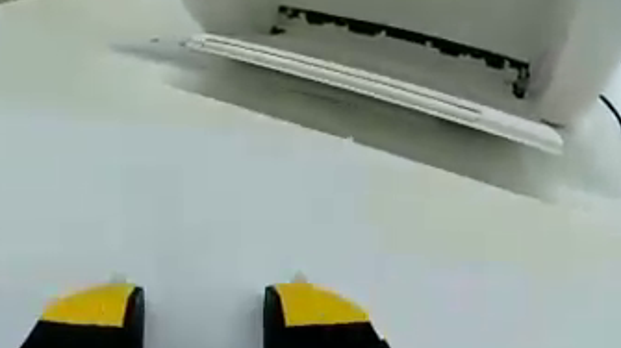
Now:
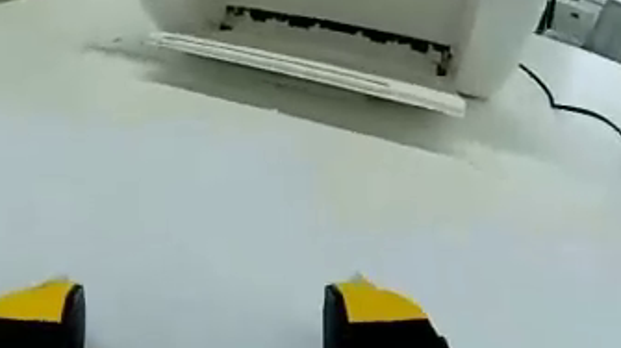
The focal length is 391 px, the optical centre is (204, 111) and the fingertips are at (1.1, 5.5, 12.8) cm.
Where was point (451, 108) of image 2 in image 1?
[541, 140]
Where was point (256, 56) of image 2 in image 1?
[311, 66]
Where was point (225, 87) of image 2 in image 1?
[273, 102]
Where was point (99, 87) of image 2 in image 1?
[132, 94]
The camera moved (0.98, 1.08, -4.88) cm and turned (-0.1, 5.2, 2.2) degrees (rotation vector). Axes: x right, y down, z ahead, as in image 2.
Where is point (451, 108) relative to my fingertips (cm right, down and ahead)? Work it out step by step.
In image 1: (541, 140)
Lens distortion: too large to triangulate
Depth: about 22.4 cm
Right of the camera: about 16.5 cm
Down from the camera: about -0.2 cm
From the fingertips = (right, down, depth) - fingertips = (16.5, -0.2, 22.4) - (1.1, 5.5, 12.8) = (15.4, -5.7, 9.6) cm
Between the fingers? no
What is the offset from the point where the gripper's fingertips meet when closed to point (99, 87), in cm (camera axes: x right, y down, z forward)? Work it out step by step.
In image 1: (132, 94)
Lens distortion: small
With the camera's turn undone = (132, 94) rotated by (0.1, -5.2, -2.2) degrees = (94, 96)
Parallax in y = 96 - 87 = 9 px, too small to triangulate
Depth: about 32.0 cm
Right of the camera: about -8.9 cm
Down from the camera: about -2.0 cm
From the fingertips = (right, down, depth) - fingertips = (-8.9, -2.0, 32.0) - (1.1, 5.5, 12.8) = (-10.0, -7.5, 19.2) cm
Between the fingers? no
